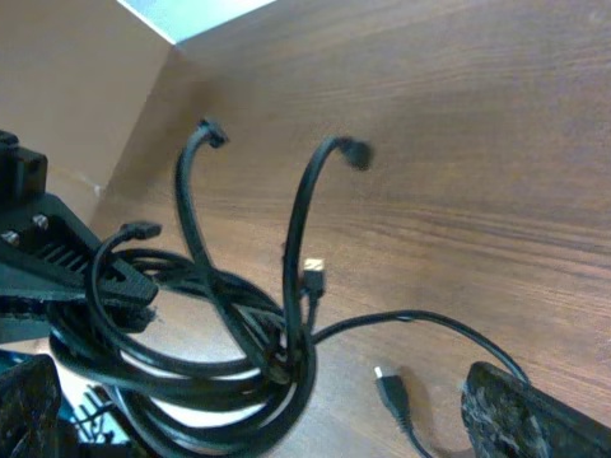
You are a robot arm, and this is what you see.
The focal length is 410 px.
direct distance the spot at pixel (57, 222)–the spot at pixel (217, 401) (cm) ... 11.5
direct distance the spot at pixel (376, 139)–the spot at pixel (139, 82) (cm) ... 74.7
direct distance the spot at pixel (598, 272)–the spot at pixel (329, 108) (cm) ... 35.2
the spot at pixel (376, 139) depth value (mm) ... 473
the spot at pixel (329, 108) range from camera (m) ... 0.545
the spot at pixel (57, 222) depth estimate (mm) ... 189
